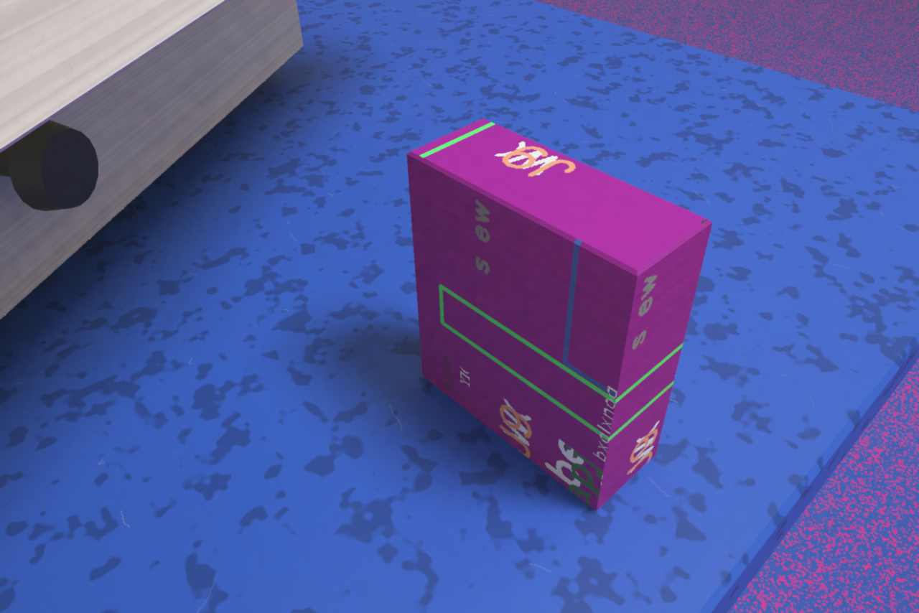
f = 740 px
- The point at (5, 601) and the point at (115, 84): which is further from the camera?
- the point at (115, 84)
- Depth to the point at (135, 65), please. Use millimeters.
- 285 millimeters
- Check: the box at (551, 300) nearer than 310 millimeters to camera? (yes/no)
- yes
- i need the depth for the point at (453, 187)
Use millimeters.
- 177 millimeters
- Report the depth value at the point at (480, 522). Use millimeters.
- 196 millimeters
